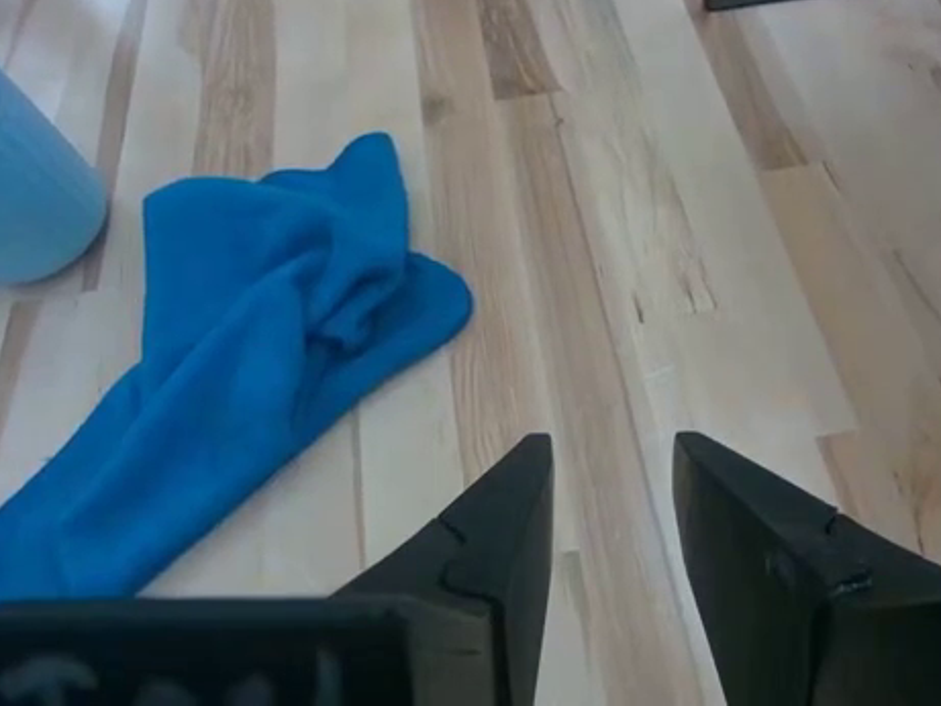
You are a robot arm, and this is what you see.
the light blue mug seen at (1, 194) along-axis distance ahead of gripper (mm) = 205
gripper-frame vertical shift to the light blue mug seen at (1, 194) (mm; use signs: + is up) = 14
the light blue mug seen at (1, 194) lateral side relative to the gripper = left
